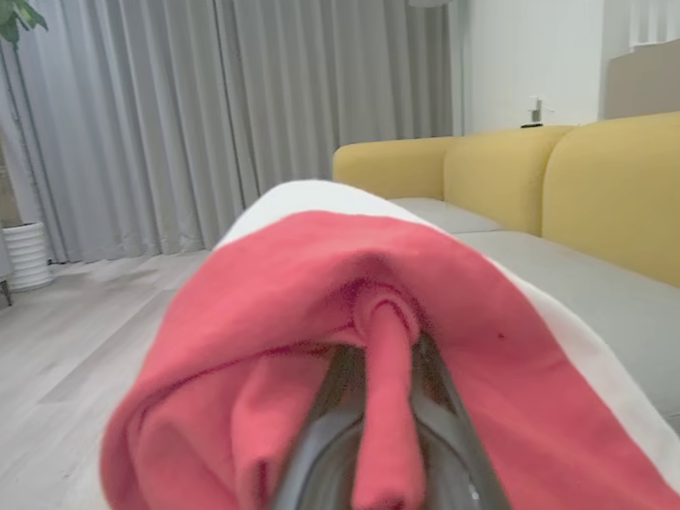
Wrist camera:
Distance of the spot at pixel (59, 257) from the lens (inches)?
About 141.0 in.
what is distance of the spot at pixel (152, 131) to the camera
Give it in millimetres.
About 3460 mm.
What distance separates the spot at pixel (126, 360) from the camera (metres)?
About 1.686 m.
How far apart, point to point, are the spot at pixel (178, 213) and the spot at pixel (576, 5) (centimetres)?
About 278.5 cm.
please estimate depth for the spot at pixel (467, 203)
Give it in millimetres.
About 2243 mm.
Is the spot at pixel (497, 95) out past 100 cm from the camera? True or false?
True.
